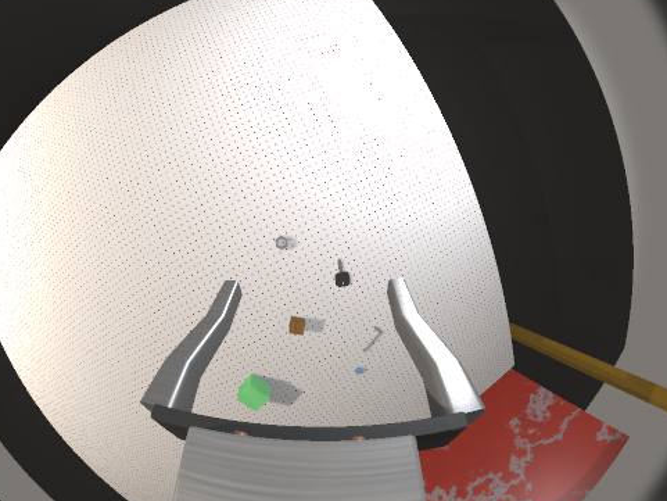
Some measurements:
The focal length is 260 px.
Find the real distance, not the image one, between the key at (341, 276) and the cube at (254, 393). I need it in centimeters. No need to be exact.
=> 26
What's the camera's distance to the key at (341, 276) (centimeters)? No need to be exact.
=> 45
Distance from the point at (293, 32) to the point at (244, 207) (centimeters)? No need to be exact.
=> 35
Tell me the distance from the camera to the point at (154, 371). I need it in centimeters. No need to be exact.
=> 39
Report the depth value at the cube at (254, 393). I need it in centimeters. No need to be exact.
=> 39
